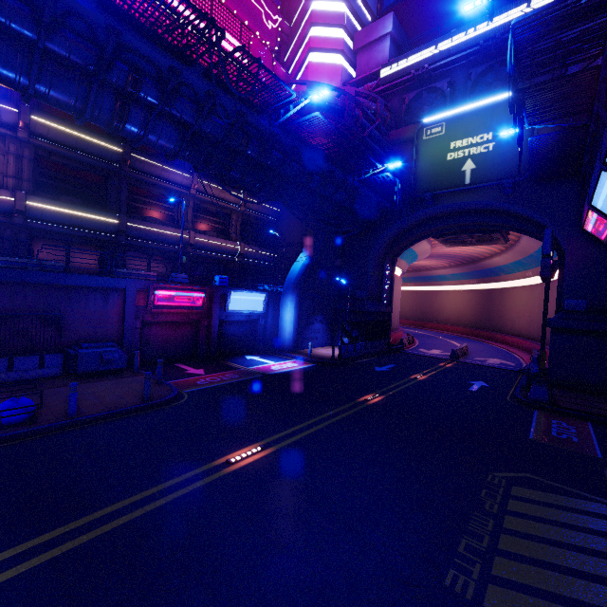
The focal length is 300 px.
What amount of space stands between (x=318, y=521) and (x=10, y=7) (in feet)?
49.4

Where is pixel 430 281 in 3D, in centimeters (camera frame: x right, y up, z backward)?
(2487, 438, -5962)

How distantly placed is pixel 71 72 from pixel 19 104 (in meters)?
10.0

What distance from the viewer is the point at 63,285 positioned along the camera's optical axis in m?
14.2

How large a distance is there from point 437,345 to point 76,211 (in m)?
35.2

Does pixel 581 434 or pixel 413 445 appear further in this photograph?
pixel 581 434

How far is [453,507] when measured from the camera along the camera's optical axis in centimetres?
671

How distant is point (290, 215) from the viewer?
3067cm

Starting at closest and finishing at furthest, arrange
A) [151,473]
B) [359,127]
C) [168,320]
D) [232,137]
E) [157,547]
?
[157,547], [151,473], [232,137], [168,320], [359,127]

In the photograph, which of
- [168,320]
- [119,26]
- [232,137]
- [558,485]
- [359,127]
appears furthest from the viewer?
[359,127]

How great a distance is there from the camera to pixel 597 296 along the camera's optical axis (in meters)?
17.5

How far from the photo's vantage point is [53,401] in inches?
423

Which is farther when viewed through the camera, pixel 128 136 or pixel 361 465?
pixel 128 136

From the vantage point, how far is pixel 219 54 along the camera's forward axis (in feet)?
30.7

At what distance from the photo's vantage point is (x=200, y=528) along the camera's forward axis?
5652mm

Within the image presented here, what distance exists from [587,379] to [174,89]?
25092mm

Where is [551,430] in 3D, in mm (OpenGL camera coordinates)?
(9481, -4840, -11602)

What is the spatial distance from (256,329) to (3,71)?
60.3 ft

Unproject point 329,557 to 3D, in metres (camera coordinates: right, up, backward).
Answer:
(0.45, -4.36, -5.21)

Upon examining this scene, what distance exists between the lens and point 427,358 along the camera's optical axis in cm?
2564

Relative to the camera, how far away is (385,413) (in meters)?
12.3

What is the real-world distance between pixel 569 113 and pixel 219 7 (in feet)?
86.3

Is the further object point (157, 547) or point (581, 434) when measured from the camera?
point (581, 434)
